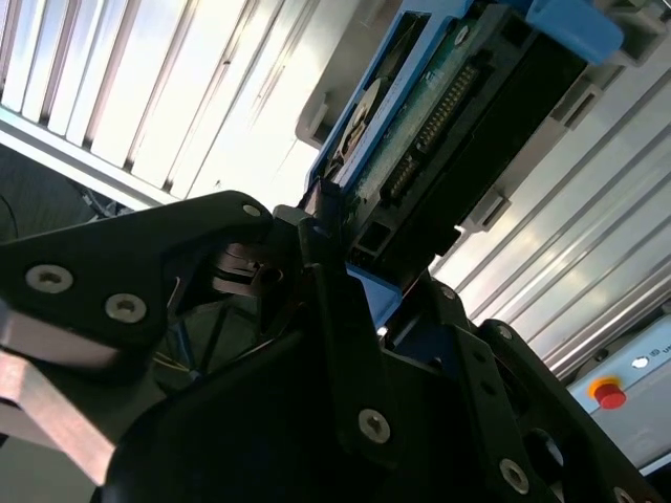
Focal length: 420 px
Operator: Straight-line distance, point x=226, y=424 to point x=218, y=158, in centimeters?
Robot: 35.8
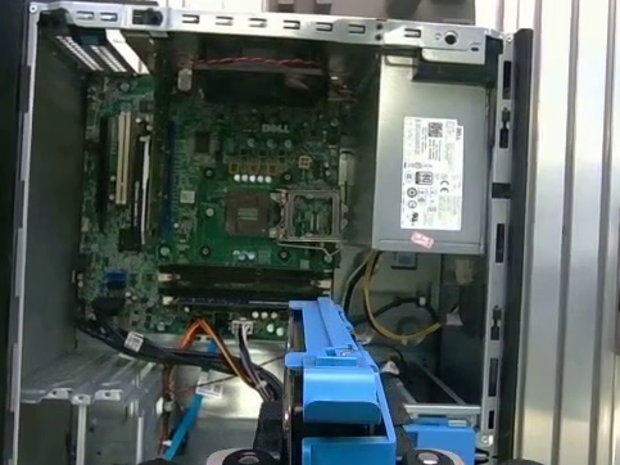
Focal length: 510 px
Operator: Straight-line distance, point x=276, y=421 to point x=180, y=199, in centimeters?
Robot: 37.2
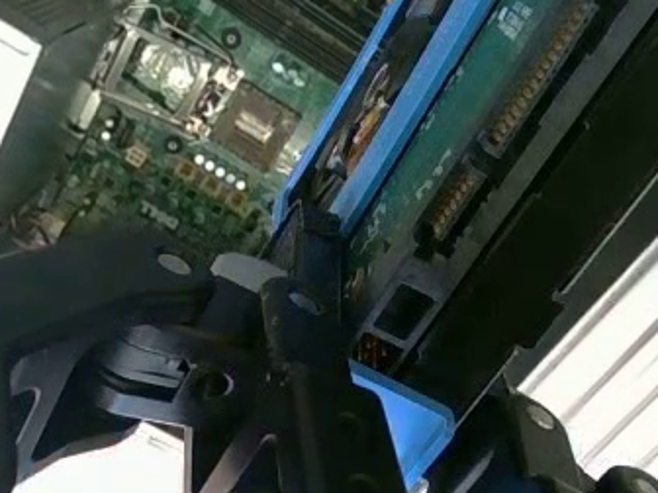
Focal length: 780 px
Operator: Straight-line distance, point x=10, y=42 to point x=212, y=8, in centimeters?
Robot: 15.3
